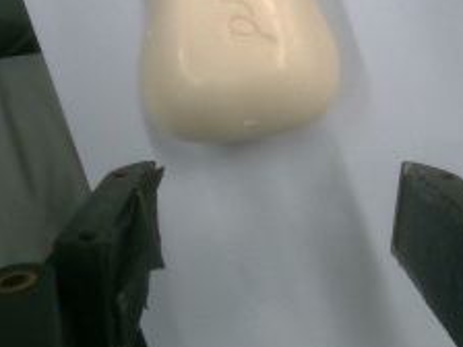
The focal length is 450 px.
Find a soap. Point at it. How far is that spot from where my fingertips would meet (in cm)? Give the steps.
Where the fingertips would meet: at (270, 189), depth ~ 11.2 cm
Soap: at (240, 54), depth ~ 10.1 cm
Ahead = object depth - fingertip depth = 10.1 - 11.2 = -1.1 cm
Right of the fingertips ~ -0.7 cm
Down from the fingertips ~ -3.1 cm
Distance = sqrt(ahead**2 + right**2 + down**2) = sqrt((-1.1)**2 + (-0.7)**2 + (-3.1)**2) = 3.4 cm
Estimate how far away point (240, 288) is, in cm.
13.9
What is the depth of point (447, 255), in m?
0.078
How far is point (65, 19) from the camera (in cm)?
13.4
